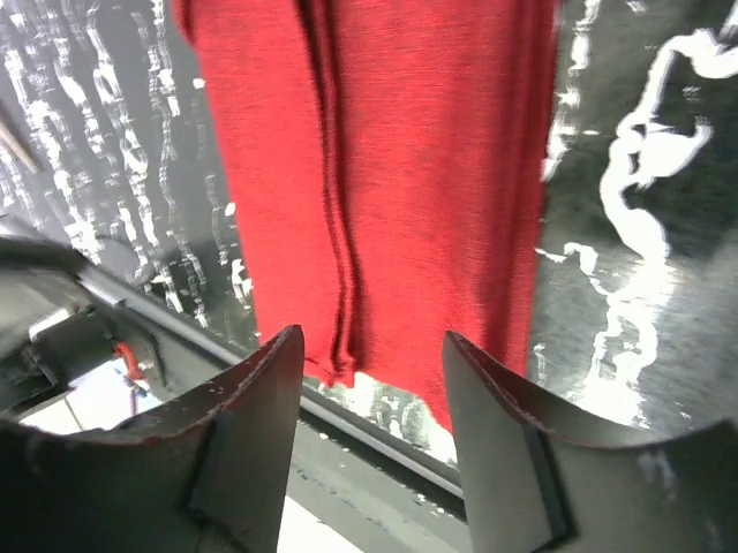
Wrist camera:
<question>if the hand moves 4 cm straight ahead, does it still fall short of the red cloth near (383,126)
Write 1 for yes and 0 for no.</question>
<answer>1</answer>
<question>How far left/right must the TCP travel to sit in line with the red cloth?</question>
<answer>right: 0.6 cm</answer>
